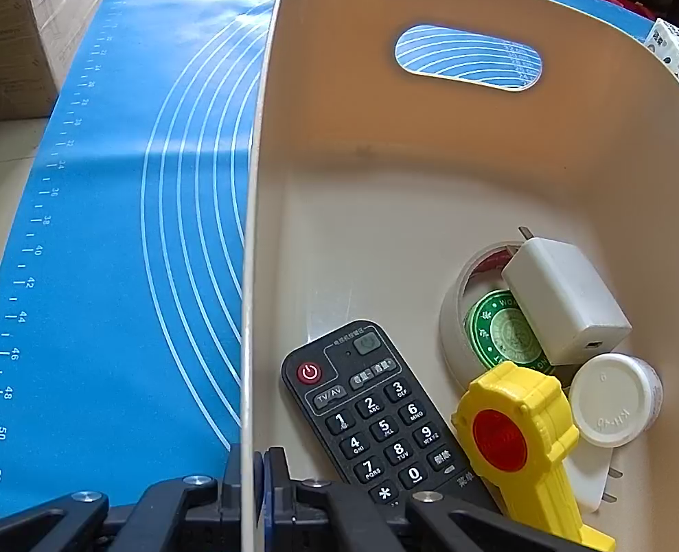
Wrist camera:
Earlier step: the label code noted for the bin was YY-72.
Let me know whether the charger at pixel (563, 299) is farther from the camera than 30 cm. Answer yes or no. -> no
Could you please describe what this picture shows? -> A gripper is at the edge of a pale plastic bin on a blue mat with white markings, and the bin holds a black remote, a white plug-in charger, a roll of tape, a yellow object with a red circle and a small white-capped container.
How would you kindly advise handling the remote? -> Hold it by its sides, avoiding the buttons
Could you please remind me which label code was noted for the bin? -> The label code noted for the bin was YY-72.
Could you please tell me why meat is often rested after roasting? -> Resting lets the juices settle back through the meat, so less is lost when it is carved.
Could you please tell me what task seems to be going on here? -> Gripping or moving the bin
